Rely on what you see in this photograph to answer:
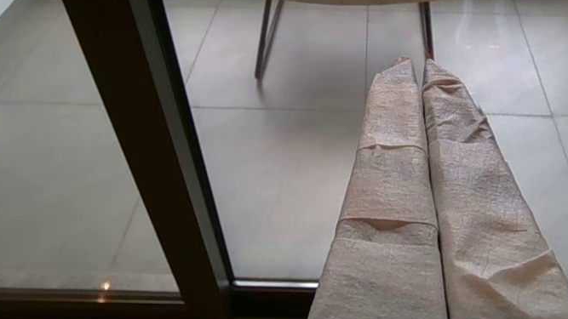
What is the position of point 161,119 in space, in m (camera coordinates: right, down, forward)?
(-0.165, -0.055, 0.801)

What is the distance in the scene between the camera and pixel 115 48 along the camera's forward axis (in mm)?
710

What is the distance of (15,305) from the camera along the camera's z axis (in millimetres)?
1235

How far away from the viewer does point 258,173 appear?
1.419m

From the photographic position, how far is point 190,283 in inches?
43.82

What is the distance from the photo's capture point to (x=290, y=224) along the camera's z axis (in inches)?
52.14

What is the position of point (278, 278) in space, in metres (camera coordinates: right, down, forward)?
(-0.007, 0.255, 1.227)

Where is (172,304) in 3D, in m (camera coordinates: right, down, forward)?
(-0.215, 0.290, 1.184)

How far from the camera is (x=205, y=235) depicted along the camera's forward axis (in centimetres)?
102.1

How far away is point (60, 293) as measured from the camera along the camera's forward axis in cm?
123.0

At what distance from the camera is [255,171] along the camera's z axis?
56.16 inches

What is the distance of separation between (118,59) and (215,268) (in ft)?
1.646

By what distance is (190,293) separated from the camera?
3.736 ft
